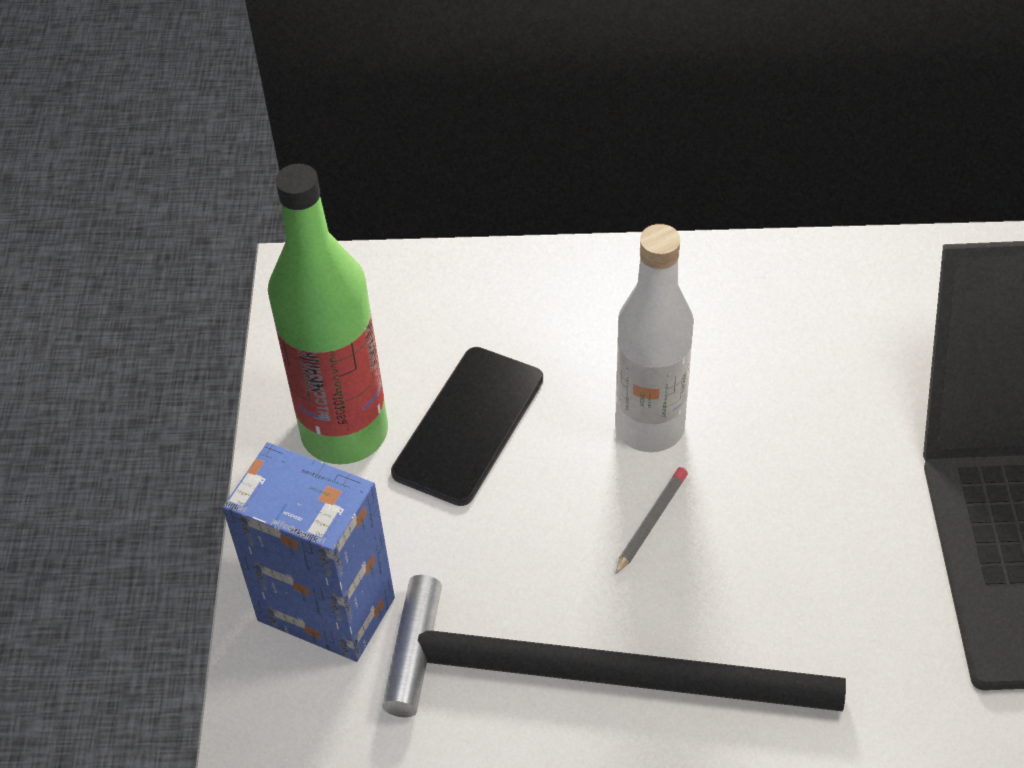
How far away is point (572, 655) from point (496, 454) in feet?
0.69

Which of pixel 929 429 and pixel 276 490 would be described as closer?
pixel 276 490

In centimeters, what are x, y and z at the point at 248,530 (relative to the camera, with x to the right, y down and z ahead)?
(-18.9, 10.5, 118.2)

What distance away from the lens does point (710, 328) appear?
1469 mm

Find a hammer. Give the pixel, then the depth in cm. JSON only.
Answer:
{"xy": [580, 664], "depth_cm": 124.0}

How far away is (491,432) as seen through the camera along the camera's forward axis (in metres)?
1.40

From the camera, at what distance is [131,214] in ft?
8.70

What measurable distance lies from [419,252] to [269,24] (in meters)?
0.28

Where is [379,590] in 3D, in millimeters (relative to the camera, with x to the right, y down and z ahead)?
(-102, 159, 1267)

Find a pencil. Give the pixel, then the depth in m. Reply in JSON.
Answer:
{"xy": [651, 518], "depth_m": 1.336}

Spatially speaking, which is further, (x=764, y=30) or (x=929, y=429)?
(x=764, y=30)

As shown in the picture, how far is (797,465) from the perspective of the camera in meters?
1.38

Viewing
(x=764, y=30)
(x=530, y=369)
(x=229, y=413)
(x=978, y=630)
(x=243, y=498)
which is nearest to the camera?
(x=243, y=498)

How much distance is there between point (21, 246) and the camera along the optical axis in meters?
2.62

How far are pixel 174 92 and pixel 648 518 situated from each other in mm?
1754

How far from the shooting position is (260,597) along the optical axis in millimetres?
1262

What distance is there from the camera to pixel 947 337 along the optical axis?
1.30 m

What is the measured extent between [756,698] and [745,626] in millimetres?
71

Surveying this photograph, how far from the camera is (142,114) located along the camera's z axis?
2796mm
